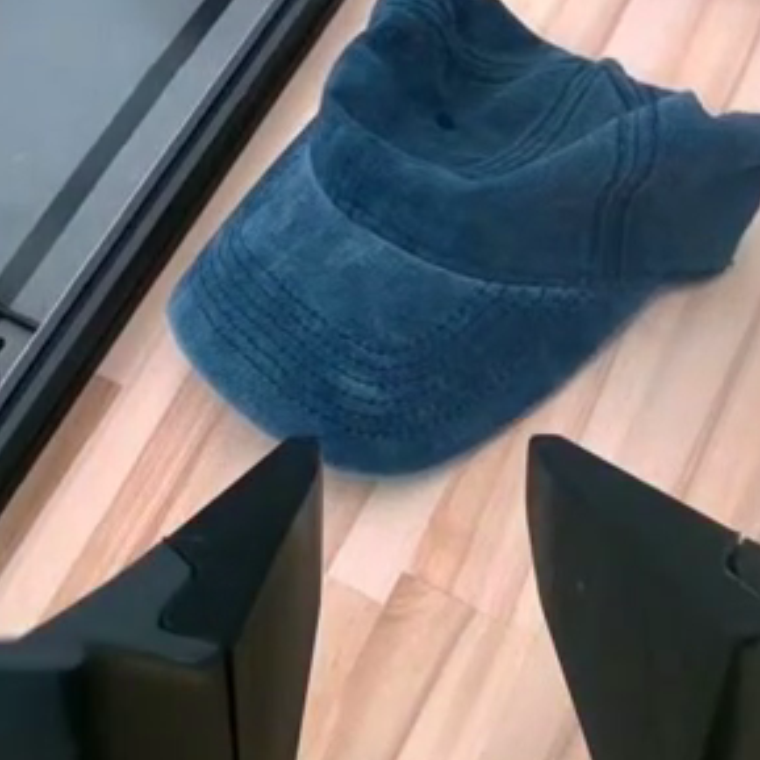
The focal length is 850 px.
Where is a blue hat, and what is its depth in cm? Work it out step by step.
Pixel: (477, 211)
Edges: (301, 132), (613, 336)
Apparent size = √((613 - 301)² + (336 - 132)²) = 373 px
Physical size ≈ 13.2 cm
Depth = focal length · physical size / apparent size = 850 · 13.2 / 373 = 30.1 cm
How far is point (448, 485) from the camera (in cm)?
28.4
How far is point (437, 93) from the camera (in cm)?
32.1
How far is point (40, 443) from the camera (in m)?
0.337
